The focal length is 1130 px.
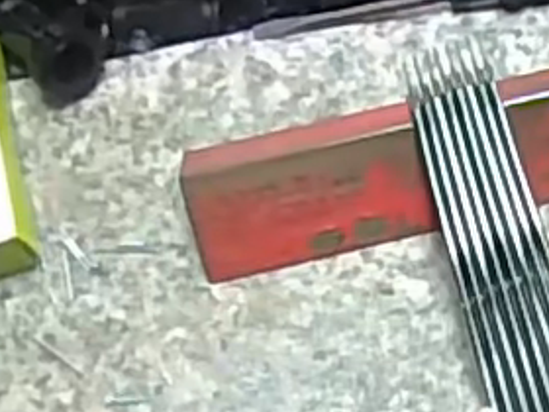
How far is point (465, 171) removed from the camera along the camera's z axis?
34.7 centimetres

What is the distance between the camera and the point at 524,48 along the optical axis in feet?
1.30

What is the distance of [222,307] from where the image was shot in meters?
0.37

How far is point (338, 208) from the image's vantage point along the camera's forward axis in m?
0.37

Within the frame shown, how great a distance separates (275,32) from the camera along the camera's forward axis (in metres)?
0.42

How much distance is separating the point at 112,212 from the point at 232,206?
4.7 cm

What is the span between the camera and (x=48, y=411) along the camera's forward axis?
362mm

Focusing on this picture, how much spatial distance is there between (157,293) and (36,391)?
4.7cm

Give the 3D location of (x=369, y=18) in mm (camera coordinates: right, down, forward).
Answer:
(34, -67, 412)

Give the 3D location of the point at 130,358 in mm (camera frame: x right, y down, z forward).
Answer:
(-44, 48, 367)

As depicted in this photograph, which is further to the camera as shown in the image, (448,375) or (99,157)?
(99,157)

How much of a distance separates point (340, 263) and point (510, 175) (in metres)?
0.06

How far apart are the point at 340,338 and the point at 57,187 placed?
11.2cm

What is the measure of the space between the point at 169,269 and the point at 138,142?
0.05 metres

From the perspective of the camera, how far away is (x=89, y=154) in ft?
1.33

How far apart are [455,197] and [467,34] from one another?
0.08m

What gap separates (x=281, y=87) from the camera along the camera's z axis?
0.41 metres

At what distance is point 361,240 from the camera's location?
14.52 inches

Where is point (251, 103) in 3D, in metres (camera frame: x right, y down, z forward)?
(-0.007, -0.036, 0.405)
